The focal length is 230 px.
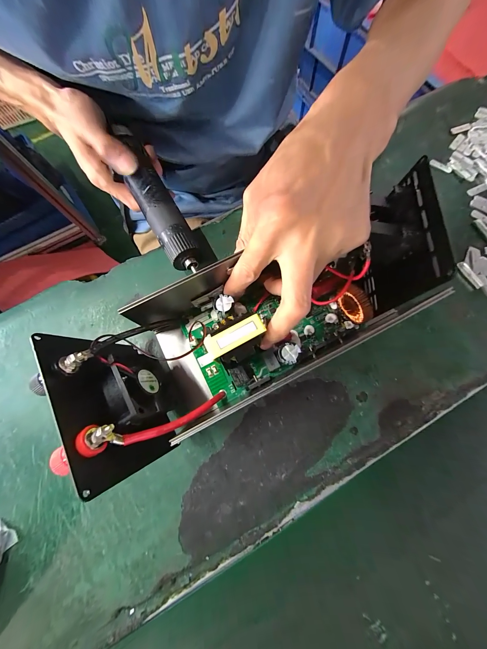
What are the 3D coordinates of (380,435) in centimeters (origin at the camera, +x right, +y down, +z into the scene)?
(11.8, 9.5, 19.4)

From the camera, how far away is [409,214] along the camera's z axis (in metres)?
0.16

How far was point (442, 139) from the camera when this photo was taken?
0.879ft

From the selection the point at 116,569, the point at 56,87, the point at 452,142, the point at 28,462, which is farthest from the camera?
the point at 452,142

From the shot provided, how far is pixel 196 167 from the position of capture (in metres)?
0.31

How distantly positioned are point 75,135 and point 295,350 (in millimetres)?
293

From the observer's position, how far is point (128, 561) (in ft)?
0.58

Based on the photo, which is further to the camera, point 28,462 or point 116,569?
point 28,462

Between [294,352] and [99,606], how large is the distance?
0.791ft

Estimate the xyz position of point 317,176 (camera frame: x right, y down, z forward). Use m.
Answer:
(0.045, -0.089, 0.135)

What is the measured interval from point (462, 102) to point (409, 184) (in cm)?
24.9

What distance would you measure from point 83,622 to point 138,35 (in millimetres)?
450

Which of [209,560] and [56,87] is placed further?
[56,87]

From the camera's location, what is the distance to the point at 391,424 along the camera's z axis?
196 millimetres

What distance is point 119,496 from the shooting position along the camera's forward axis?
18.9 centimetres

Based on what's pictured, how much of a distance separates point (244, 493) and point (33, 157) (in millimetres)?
1323

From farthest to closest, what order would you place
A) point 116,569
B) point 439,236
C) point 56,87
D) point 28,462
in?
point 56,87
point 28,462
point 116,569
point 439,236

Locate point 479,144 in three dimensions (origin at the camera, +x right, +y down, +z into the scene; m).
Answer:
(0.270, -0.206, 0.258)

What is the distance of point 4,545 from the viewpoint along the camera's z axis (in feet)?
0.59

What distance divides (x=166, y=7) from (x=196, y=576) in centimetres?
42.7

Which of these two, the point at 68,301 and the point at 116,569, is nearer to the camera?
the point at 116,569

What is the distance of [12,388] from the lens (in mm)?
217

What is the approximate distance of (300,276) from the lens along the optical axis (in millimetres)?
142
